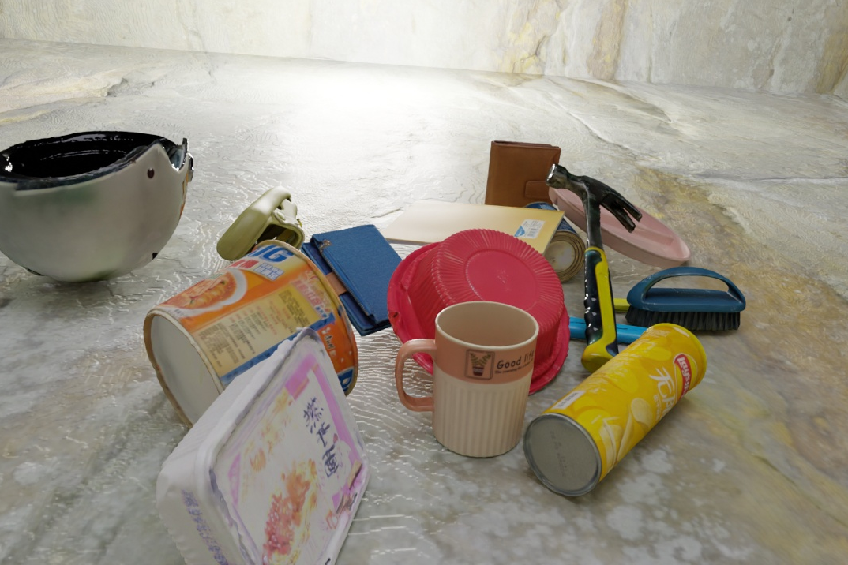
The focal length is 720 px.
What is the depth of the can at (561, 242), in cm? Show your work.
Opposite edges: (532, 202), (578, 273)
Real span across the view ≈ 11.2 cm
Span in the image = sqrt((578 - 532)^2 + (273 - 202)^2) = 85 px
Distance from the camera = focal length * real span / span in the image = 720 * 11.2 / 85 = 94.9 cm
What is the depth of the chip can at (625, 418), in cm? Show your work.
Opposite edges: (539, 480), (694, 335)
Real span across the view ≈ 18.4 cm
Span in the image = sqrt((694 - 539)^2 + (480 - 335)^2) = 212 px
Distance from the camera = focal length * real span / span in the image = 720 * 18.4 / 212 = 62.5 cm
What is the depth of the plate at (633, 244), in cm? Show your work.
Opposite edges: (548, 193), (690, 256)
Real span across the view ≈ 22.2 cm
Span in the image = sqrt((690 - 548)^2 + (256 - 193)^2) = 155 px
Distance from the camera = focal length * real span / span in the image = 720 * 22.2 / 155 = 103.1 cm
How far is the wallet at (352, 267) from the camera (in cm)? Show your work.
Opposite edges: (323, 232), (388, 326)
Real span across the view ≈ 12.8 cm
Span in the image = sqrt((388 - 323)^2 + (326 - 232)^2) = 114 px
Distance from the camera = focal length * real span / span in the image = 720 * 12.8 / 114 = 80.8 cm
